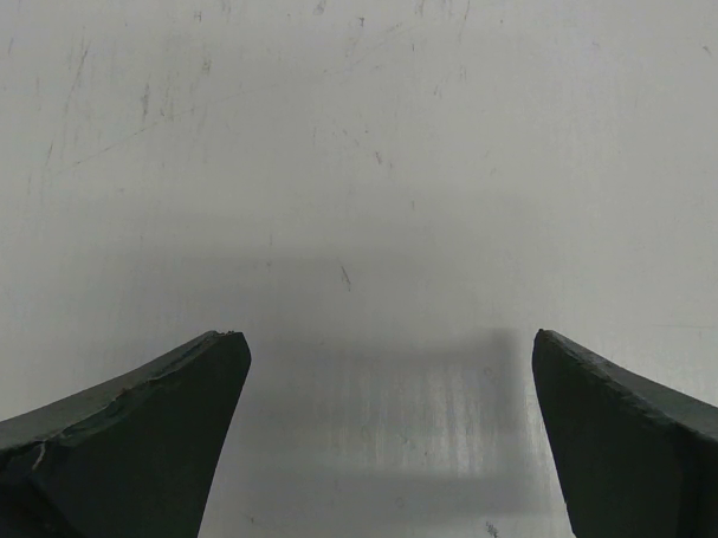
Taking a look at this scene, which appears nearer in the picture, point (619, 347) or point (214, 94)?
point (619, 347)

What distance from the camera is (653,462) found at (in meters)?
0.081

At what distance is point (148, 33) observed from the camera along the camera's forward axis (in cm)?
23.8

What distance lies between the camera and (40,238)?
0.207m

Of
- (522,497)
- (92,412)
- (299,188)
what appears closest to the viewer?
(92,412)

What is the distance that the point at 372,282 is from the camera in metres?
0.200

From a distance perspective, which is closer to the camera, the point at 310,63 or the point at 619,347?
the point at 619,347

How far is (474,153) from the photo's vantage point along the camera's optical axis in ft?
0.709

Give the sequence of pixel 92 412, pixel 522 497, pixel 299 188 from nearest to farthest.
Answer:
pixel 92 412, pixel 522 497, pixel 299 188

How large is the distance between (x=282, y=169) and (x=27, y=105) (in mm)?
113

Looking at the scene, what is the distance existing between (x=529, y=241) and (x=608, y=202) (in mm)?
39

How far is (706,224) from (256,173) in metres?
0.187

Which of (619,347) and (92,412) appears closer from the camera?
(92,412)

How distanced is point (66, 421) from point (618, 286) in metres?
0.186

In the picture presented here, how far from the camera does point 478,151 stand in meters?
0.216

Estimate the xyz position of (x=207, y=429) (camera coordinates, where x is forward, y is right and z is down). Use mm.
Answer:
(127, -37, 39)

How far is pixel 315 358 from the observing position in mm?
187

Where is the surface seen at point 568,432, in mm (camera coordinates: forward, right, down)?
(118, 50, 39)

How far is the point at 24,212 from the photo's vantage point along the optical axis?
21.0cm

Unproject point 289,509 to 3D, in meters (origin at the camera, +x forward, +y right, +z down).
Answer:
(0.171, -0.023, 0.080)

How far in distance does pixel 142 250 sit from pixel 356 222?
84 mm

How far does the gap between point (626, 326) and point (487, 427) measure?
67 millimetres

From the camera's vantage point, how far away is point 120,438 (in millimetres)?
86
